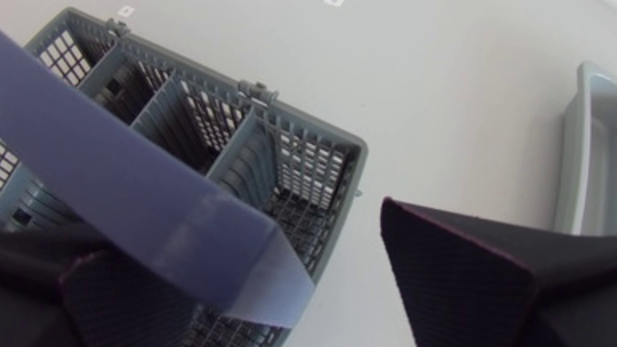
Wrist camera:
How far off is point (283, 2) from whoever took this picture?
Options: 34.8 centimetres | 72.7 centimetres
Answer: 34.8 centimetres
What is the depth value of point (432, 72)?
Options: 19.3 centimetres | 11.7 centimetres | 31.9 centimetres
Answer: 31.9 centimetres
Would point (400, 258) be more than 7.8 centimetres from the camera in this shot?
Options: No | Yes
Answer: Yes
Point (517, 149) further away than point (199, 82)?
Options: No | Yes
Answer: Yes
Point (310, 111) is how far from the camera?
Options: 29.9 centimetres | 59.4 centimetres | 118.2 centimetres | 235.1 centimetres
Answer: 29.9 centimetres
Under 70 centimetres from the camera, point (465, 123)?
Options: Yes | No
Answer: Yes
